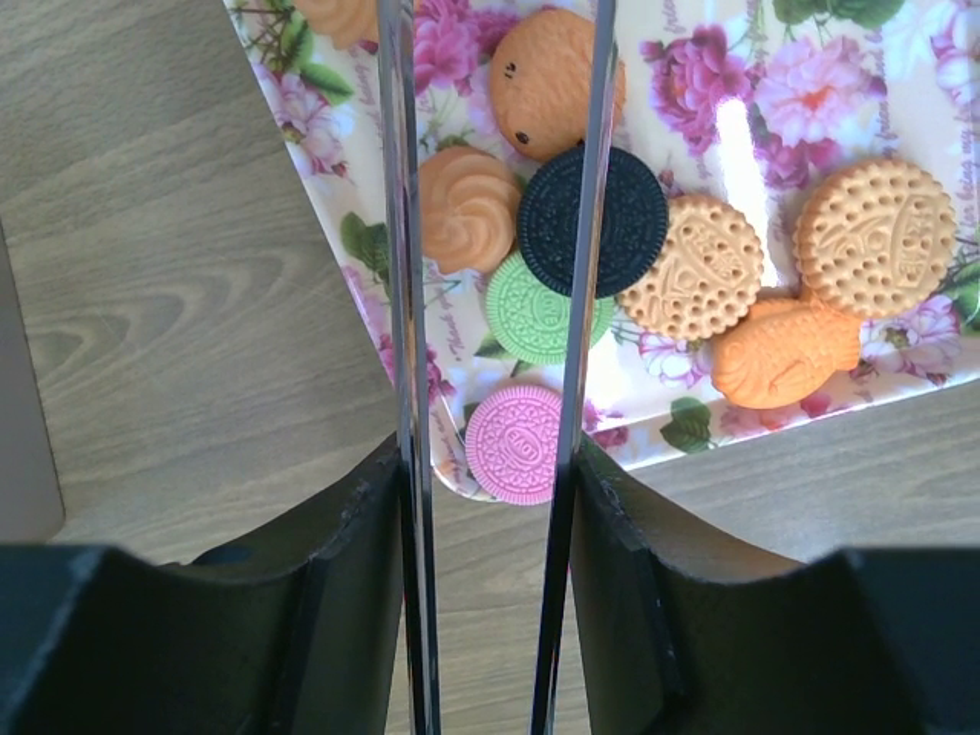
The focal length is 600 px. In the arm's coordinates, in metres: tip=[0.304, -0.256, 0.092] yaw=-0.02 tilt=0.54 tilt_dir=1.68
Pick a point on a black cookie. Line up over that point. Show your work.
Black cookie: pixel (634, 213)
Where the gripper would land: (504, 356)
Gap right in the image ≈ 0.039 m
Gap up in the image ≈ 0.052 m
Image right, in the arm's axes = (cos(yaw), sin(yaw)) = (cos(-0.02), sin(-0.02)) = (1.000, -0.020)
Image up, in the arm's axes = (-sin(yaw), cos(yaw)) = (0.020, 1.000)
Move = gap right × image right + gap up × image up = 0.039 × (1.000, -0.020) + 0.052 × (0.020, 1.000) = (0.040, 0.051) m
New position = tip + move = (0.304, -0.256) + (0.040, 0.051) = (0.344, -0.205) m
Length of the move = √(0.040² + 0.051²) = 0.065 m
Already lined up (within 0.02 m)? 0.065 ≥ 0.02, so no
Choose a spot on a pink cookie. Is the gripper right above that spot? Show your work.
Pink cookie: pixel (512, 429)
Where the gripper would land: (504, 356)
Gap right in the image ≈ 0.003 m
Gap up in the image ≈ -0.027 m
Image right, in the arm's axes = (cos(yaw), sin(yaw)) = (cos(-0.02), sin(-0.02)) = (1.000, -0.020)
Image up, in the arm's axes = (-sin(yaw), cos(yaw)) = (0.020, 1.000)
Move = gap right × image right + gap up × image up = 0.003 × (1.000, -0.020) + (-0.027) × (0.020, 1.000) = (0.002, -0.027) m
New position = tip + move = (0.304, -0.256) + (0.002, -0.027) = (0.306, -0.283) m
Length of the move = √(0.002² + (-0.027)²) = 0.027 m
Lined up (within 0.02 m)? 0.027 ≥ 0.02, so no
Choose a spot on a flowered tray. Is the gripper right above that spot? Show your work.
Flowered tray: pixel (832, 83)
Where the gripper would land: (504, 356)
Gap right in the image ≈ 0.099 m
Gap up in the image ≈ 0.089 m
Image right, in the arm's axes = (cos(yaw), sin(yaw)) = (cos(-0.02), sin(-0.02)) = (1.000, -0.020)
Image up, in the arm's axes = (-sin(yaw), cos(yaw)) = (0.020, 1.000)
Move = gap right × image right + gap up × image up = 0.099 × (1.000, -0.020) + 0.089 × (0.020, 1.000) = (0.101, 0.087) m
New position = tip + move = (0.304, -0.256) + (0.101, 0.087) = (0.405, -0.169) m
Length of the move = √(0.101² + 0.087²) = 0.133 m
Lined up (within 0.02 m)? 0.133 ≥ 0.02, so no
